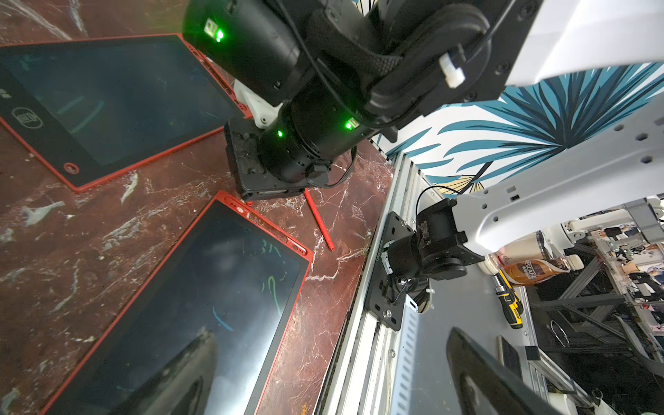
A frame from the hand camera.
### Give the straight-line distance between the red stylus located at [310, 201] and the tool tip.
about 27.3 centimetres

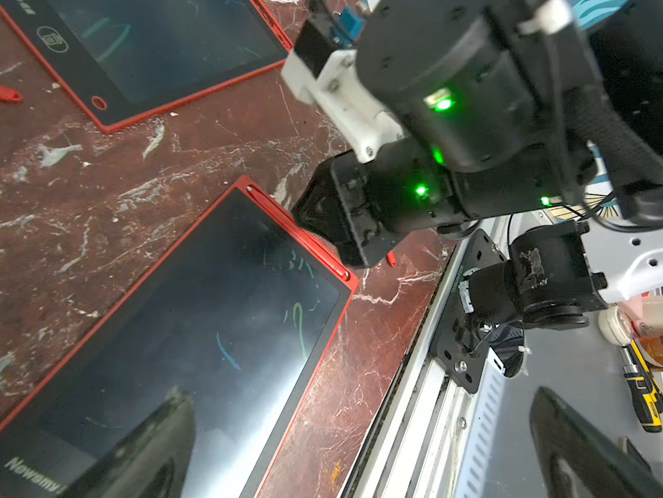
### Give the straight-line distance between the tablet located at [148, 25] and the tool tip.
about 34.0 centimetres

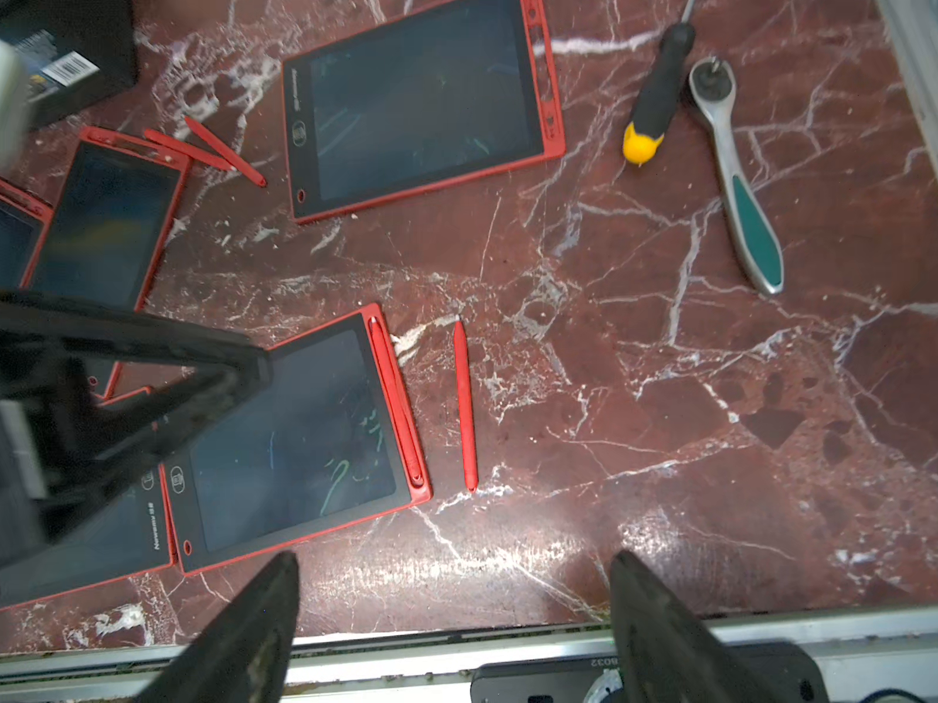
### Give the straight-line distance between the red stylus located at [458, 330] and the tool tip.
about 20.6 centimetres

